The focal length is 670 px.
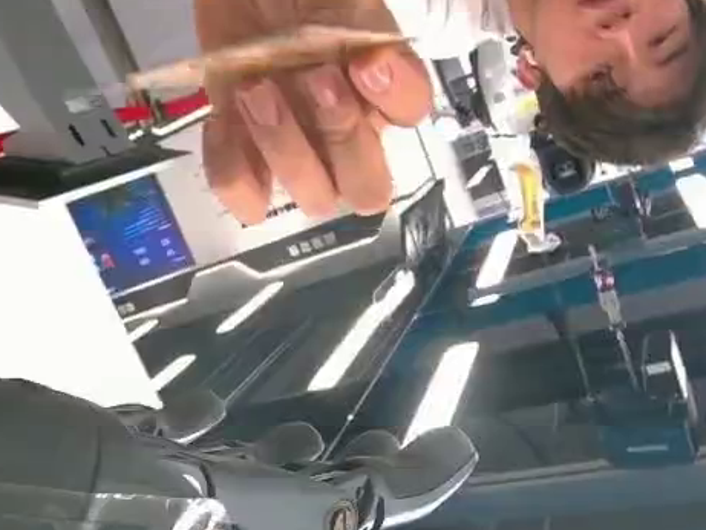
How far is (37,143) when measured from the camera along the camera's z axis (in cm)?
138.1

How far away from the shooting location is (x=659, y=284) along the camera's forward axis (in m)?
3.862

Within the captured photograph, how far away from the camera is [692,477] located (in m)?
2.175

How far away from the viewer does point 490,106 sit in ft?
7.114

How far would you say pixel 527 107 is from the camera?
2135 millimetres
